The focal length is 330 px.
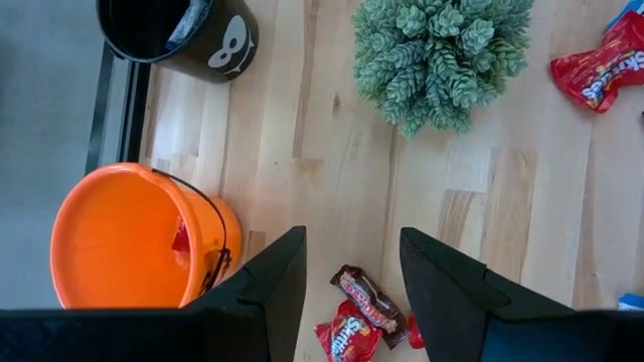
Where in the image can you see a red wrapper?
(180, 239)

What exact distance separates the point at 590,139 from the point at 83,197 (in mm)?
501

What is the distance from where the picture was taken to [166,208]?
1.296ft

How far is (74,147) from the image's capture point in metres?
1.612

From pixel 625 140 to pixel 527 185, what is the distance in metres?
0.094

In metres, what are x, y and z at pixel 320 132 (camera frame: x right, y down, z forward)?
(-0.005, -0.062, 0.389)

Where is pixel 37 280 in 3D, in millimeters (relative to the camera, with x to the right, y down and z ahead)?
(-1465, 489, 1645)

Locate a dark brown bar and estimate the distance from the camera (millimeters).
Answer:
(369,294), 343 millimeters

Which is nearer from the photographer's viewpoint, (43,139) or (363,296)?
(363,296)

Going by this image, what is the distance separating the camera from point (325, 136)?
387 mm

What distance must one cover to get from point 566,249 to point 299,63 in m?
0.352

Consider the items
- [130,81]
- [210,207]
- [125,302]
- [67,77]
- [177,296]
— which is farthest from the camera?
[67,77]

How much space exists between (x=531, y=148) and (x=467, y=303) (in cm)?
32.6

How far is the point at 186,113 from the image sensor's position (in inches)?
17.31

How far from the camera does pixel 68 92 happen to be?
64.59 inches

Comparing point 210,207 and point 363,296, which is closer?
point 210,207

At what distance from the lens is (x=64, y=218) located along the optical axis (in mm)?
315

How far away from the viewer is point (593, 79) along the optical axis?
11.93 inches

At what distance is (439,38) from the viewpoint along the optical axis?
24.0 cm

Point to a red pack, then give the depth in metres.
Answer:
[344, 332], 0.348 metres
